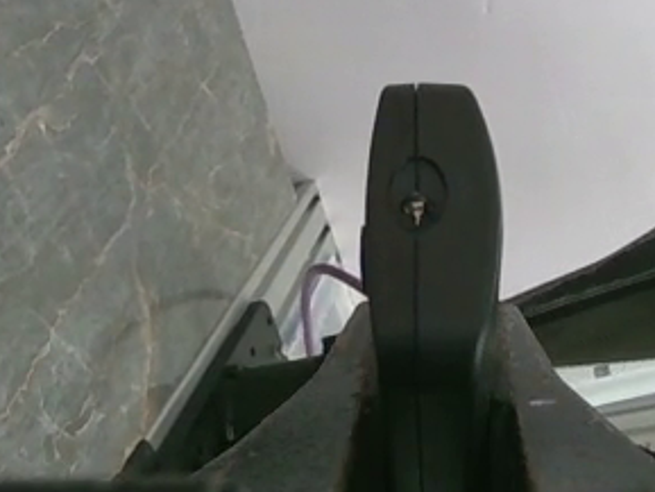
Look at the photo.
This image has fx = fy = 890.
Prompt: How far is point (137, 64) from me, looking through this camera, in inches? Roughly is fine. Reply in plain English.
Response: From the viewpoint of this photo, point (137, 64) is 20 inches away.

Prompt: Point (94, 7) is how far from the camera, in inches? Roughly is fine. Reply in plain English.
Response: The distance between the lens and point (94, 7) is 19 inches.

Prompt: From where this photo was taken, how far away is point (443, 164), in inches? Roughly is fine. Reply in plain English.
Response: Seen from the camera, point (443, 164) lies at a depth of 4 inches.

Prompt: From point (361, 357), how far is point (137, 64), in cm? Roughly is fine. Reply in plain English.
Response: A straight line from point (361, 357) to point (137, 64) would be 43 centimetres long.

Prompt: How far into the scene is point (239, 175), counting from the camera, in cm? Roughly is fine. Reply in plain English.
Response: The distance from the camera to point (239, 175) is 63 centimetres.

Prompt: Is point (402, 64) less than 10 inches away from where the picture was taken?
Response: no

